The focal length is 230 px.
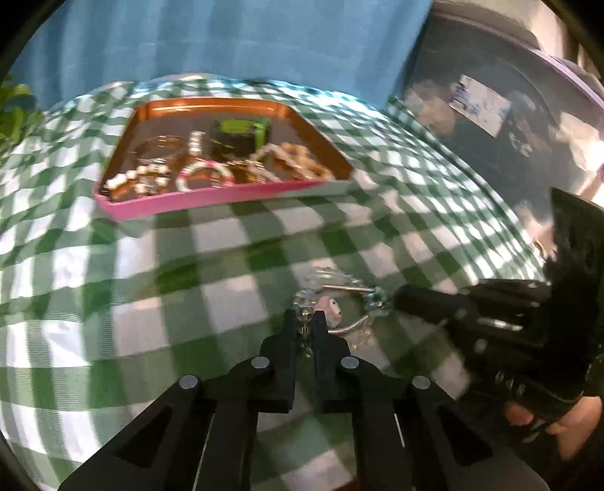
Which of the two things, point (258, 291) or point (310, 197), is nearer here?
point (258, 291)

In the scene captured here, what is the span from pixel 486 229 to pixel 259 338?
409mm

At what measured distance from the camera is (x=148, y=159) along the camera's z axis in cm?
18.8

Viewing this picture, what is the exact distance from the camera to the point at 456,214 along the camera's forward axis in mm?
301

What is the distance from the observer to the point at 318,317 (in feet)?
0.373

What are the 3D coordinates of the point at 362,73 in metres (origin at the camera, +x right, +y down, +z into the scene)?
(0.158, -0.482, 0.459)

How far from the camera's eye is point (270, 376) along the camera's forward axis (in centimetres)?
7.6

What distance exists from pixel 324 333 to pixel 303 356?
35 mm

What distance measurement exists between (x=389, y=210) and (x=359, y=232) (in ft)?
0.169

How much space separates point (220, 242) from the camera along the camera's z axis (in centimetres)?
14.6

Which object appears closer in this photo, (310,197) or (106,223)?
(106,223)

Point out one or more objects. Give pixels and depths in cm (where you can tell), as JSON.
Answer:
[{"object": "green-black watch", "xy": [237, 136], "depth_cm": 20.1}, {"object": "pink bead", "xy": [334, 307], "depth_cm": 14.3}, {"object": "blue curtain", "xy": [226, 41]}, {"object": "orange tray", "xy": [223, 196], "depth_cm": 17.1}]

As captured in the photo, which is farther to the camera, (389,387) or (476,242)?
(476,242)

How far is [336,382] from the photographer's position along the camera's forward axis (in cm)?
7.3

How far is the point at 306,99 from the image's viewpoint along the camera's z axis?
0.466 meters

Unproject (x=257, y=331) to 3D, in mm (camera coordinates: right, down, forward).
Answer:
(-25, 43, 124)

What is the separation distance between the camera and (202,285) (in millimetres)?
130

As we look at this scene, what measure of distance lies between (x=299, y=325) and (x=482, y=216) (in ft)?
1.363
